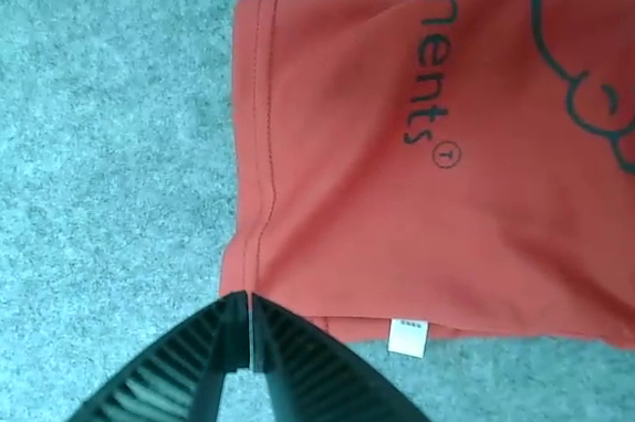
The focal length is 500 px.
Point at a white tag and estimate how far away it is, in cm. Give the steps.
Position in the image: (407, 338)
Edge pixels: (388, 334), (426, 340)
Apparent size = sqrt((426 - 388)^2 + (340 - 334)^2) = 38 px
Actual size: about 1.7 cm
Distance from the camera = focal length * actual size / apparent size = 500 * 1.7 / 38 = 22.4 cm
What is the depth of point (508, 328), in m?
0.197
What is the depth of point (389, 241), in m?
0.199
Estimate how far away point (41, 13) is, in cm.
22.9
